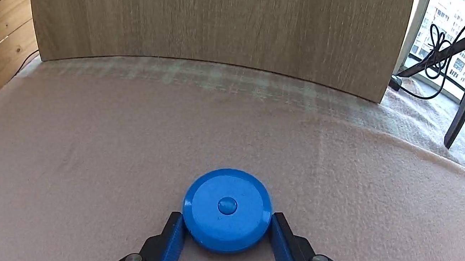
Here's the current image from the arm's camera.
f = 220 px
2.3 cm: is the round blue disc at (228, 209) wider than that?
Options: Yes | No
Yes
